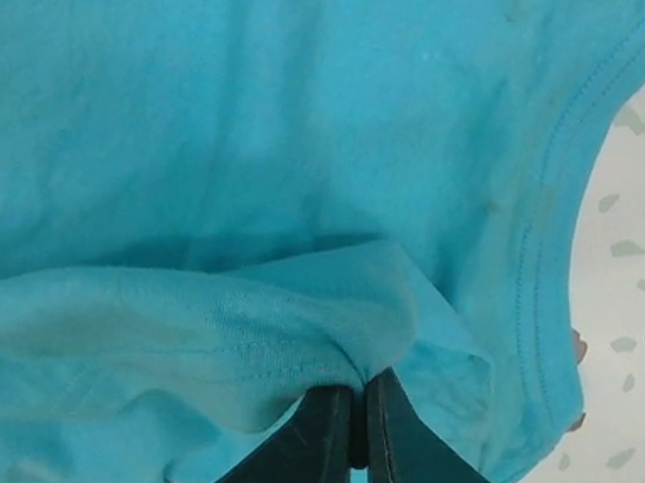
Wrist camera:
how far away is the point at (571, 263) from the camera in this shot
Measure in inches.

9.5 inches

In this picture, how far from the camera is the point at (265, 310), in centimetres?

16.4 centimetres

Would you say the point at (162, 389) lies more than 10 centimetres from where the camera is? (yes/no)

yes

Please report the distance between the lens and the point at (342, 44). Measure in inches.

8.0 inches

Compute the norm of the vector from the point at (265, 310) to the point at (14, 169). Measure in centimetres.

9.0 centimetres

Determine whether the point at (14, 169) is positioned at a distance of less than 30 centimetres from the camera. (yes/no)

yes

